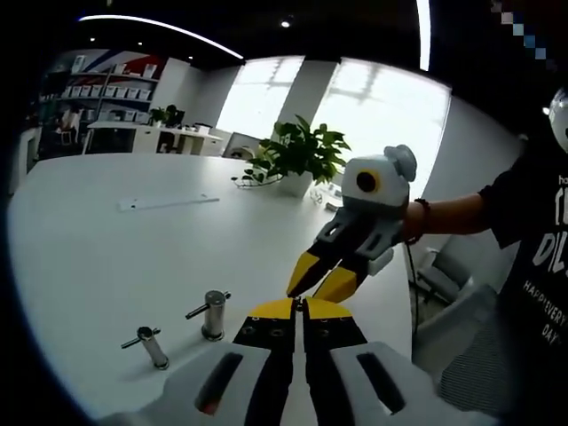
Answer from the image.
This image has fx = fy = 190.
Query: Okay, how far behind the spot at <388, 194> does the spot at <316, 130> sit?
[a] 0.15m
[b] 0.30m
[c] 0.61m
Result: [c]
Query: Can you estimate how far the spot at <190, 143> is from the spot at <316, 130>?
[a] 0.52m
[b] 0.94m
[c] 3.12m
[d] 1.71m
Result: [c]
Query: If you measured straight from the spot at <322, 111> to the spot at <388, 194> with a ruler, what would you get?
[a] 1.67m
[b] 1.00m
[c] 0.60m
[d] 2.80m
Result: [d]
